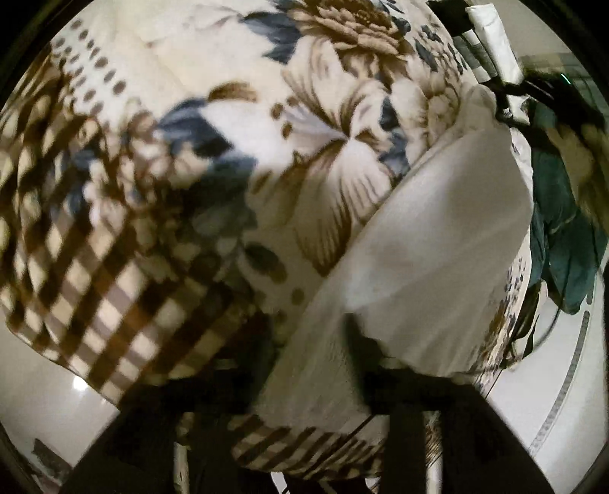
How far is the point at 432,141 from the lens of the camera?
0.146 meters

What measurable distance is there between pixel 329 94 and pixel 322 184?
0.054 m

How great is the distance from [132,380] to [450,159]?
27.4 cm

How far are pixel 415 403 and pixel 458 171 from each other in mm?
189

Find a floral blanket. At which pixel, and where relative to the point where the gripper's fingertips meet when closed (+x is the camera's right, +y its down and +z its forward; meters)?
[305, 125], offset (-0.001, -0.103, -0.024)

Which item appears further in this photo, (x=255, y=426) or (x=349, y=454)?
(x=349, y=454)

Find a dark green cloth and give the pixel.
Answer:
(563, 236)

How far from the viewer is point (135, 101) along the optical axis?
0.070m

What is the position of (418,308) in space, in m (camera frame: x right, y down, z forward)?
(0.087, 0.040, 0.164)

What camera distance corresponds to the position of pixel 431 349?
0.184m

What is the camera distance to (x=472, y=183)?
17.7cm

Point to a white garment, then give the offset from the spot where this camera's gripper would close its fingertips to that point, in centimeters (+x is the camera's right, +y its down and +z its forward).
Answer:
(430, 258), offset (9.5, -3.4, 3.0)

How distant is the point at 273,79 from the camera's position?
0.093 m

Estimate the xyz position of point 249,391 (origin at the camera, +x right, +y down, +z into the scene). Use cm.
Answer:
(-2.0, 4.8, 7.2)

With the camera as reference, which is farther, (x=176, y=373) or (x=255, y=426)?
(x=255, y=426)

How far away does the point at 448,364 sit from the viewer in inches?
8.15

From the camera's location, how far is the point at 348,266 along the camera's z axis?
131 millimetres

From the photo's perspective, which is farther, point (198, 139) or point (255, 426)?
point (255, 426)

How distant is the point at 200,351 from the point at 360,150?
0.140 meters

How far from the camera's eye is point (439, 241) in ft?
0.533
